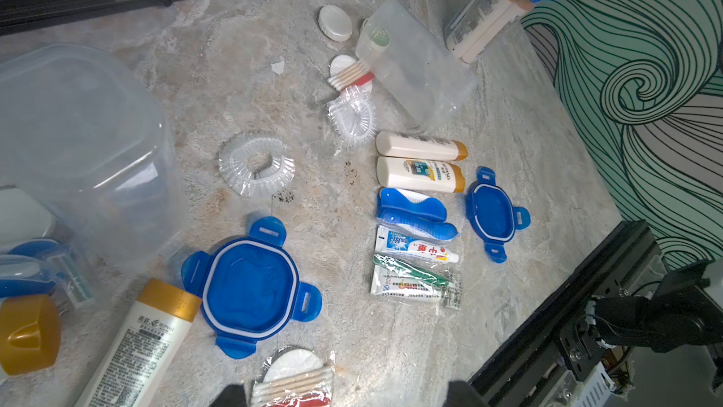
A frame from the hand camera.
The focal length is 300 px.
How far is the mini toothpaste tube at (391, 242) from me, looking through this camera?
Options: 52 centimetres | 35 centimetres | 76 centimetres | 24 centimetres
35 centimetres

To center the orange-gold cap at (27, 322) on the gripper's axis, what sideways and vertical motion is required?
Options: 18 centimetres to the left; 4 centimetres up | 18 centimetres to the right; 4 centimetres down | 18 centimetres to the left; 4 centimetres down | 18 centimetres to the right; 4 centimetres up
18 centimetres to the left; 4 centimetres down

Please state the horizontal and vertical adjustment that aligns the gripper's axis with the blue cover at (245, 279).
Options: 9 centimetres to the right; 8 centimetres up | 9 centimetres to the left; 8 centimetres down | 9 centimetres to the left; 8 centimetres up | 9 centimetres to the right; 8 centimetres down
9 centimetres to the left; 8 centimetres down

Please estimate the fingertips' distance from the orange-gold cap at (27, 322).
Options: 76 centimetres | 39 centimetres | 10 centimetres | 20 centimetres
20 centimetres

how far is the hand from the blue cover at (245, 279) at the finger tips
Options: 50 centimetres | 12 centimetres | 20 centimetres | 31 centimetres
20 centimetres

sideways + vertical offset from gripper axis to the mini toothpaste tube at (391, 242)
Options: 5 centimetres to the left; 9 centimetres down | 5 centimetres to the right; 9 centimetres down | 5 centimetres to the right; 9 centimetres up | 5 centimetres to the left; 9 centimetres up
5 centimetres to the right; 9 centimetres down

